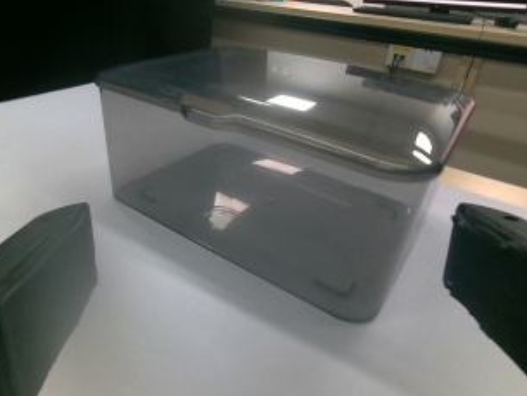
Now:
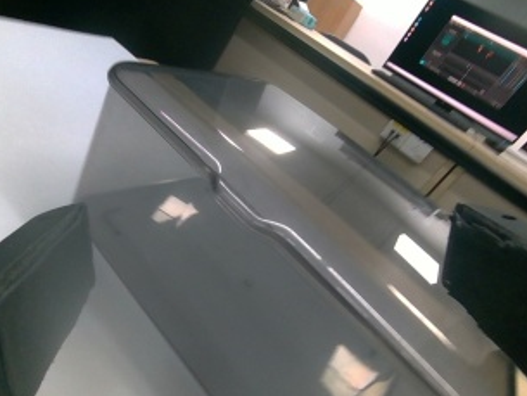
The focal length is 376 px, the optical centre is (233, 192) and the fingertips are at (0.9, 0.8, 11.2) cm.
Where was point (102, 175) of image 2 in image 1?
[126, 163]
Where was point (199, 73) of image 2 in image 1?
[177, 56]
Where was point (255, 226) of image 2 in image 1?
[220, 125]
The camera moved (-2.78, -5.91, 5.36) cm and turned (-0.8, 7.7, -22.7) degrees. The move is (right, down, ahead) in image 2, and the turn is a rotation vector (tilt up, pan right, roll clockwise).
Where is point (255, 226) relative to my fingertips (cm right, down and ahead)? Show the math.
Match in image 1: (220, 125)
Lens distortion: small
Corrected for the turn = (220, 125) rotated by (0.8, -7.7, 22.7) degrees = (199, 109)
Disparity in y = 109 - 226 = -117 px
Pixels from centre = 109 - 192 = -83 px
Depth = (focal length * move down - pixels from centre * move ahead) / disparity = (376 * (-5.91) - (-83) * 5.36) / (-117) = (-2222.16 - (-444.88)) / (-117) = -1777.28 / (-117) = 15.2 cm
Right of the camera = (x - centre x) * depth / focal length = (255 - 233) * 15.2 / 376 = 0.9 cm
Down from the camera = (y - centre y) * depth / focal length = (226 - 192) * 15.2 / 376 = 1.4 cm
From the fingertips = (right, down, depth) - fingertips = (0.9, 1.4, 15.2) - (0.9, 0.8, 11.2) = (0.0, 0.6, 4.0) cm
Between the fingers? no
